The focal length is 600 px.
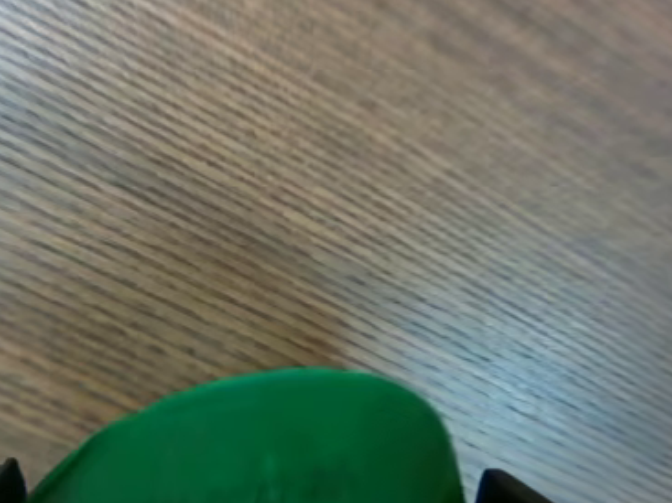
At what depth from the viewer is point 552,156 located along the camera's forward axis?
12.5 centimetres

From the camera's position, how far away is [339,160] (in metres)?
0.116

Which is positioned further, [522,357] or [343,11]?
[522,357]

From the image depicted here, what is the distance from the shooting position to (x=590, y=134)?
126 millimetres

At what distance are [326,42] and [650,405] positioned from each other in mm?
106

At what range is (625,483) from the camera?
143 millimetres

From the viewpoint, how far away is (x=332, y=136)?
0.115 metres

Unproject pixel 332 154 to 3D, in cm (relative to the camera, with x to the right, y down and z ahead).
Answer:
(-0.1, -1.8, 11.5)

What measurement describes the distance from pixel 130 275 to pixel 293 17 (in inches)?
2.23

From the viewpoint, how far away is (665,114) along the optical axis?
0.129 m

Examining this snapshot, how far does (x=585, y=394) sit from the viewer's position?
13.7 centimetres

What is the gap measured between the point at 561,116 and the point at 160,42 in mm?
78

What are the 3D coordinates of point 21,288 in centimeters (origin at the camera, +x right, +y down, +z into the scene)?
(-6.0, 0.7, 10.6)

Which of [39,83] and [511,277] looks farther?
[511,277]

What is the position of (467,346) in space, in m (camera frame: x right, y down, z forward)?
(0.027, 0.020, 0.129)

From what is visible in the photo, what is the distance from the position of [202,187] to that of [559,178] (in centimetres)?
7.1

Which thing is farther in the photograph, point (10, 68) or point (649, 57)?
point (649, 57)

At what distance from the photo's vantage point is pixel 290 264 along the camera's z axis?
0.384 ft

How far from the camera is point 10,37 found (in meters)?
0.099

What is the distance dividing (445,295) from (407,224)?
1.7cm
